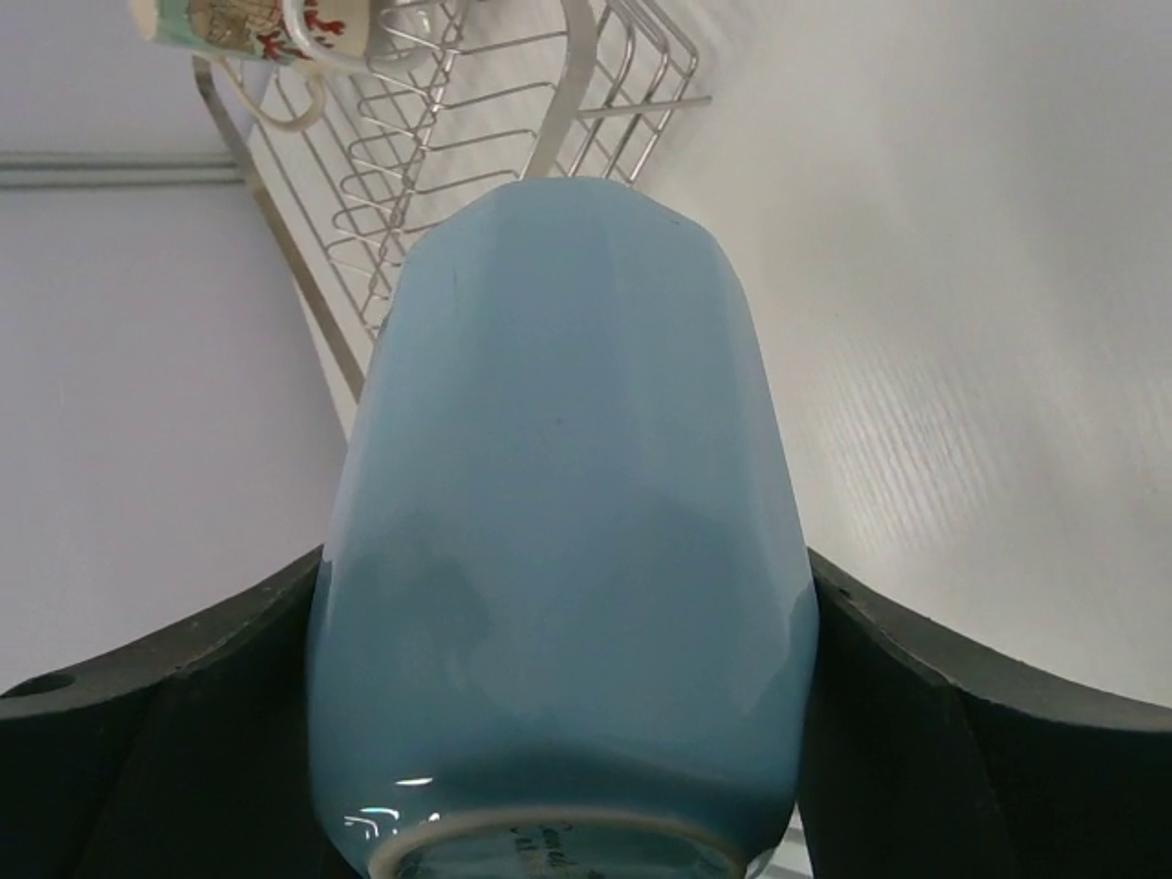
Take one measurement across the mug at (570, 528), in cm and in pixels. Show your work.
Actual size ≈ 6.7 cm
Edge pixels: (332, 528), (801, 528)
Size in pixels = 801 - 332 = 469 px
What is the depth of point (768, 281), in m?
0.347
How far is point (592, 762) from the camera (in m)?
0.075
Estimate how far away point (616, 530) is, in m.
0.087
